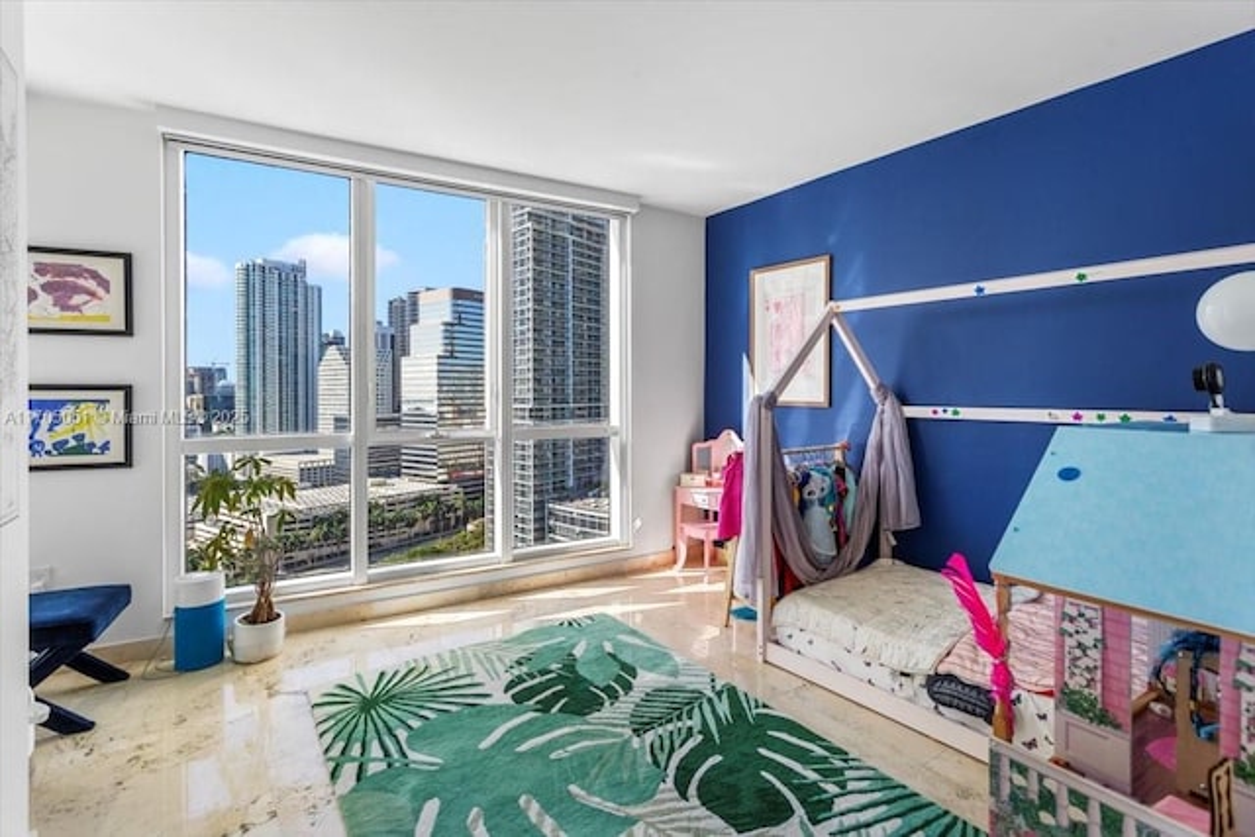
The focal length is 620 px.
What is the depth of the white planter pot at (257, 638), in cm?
303.7
